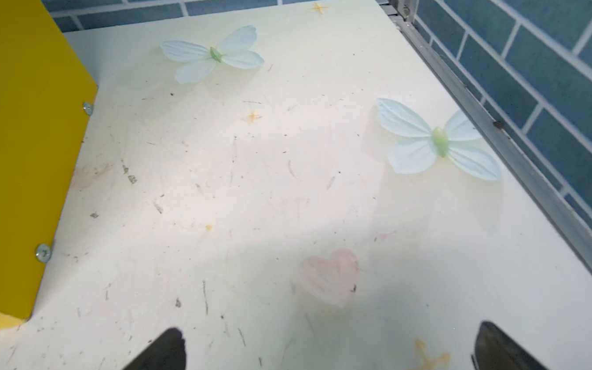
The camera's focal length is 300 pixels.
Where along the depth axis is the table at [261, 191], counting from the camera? about 22.2 centimeters
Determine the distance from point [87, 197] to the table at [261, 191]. about 12.3 centimeters
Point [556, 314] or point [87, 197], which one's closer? point [556, 314]
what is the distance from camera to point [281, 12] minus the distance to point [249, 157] about 12.5 centimeters
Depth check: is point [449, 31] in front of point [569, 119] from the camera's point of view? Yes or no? no
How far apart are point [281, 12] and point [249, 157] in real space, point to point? about 22.0 centimeters
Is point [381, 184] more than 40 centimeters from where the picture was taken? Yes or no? no
